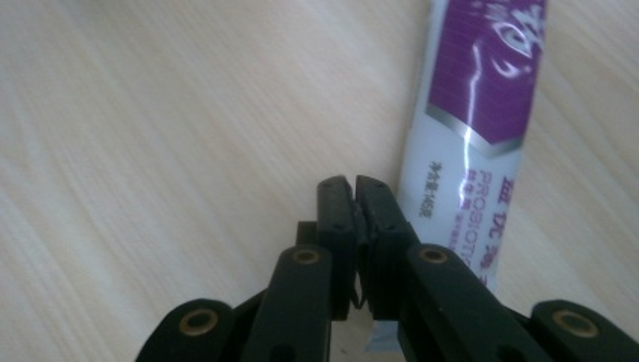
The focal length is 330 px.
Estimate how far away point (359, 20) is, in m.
0.131
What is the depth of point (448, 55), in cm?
11.2
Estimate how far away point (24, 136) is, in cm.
13.7
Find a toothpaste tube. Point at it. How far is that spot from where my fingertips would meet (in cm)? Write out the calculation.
Where the fingertips would meet: pixel (344, 199), depth ≈ 11.2 cm
Toothpaste tube: pixel (461, 153), depth ≈ 11.0 cm
Forward = object depth − fingertip depth = 11.0 − 11.2 = -0.2 cm
Right of the fingertips ≈ 3.9 cm
Down from the fingertips ≈ -1.6 cm
Total distance = √(forward² + right² + down²) = √((-0.2)² + 3.9² + (-1.6)²) = 4.2 cm
